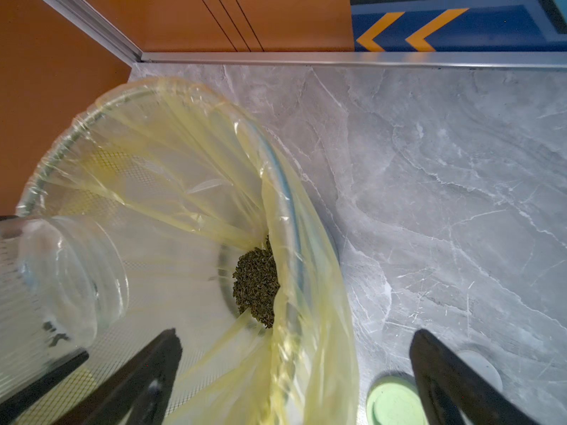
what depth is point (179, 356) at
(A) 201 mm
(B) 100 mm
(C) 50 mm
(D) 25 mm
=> B
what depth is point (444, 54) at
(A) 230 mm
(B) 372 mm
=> B
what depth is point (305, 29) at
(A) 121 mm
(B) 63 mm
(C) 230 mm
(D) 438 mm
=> D
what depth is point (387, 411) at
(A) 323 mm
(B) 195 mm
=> A
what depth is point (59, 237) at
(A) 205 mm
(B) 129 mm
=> B
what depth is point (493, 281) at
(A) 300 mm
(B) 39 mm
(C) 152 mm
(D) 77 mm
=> A
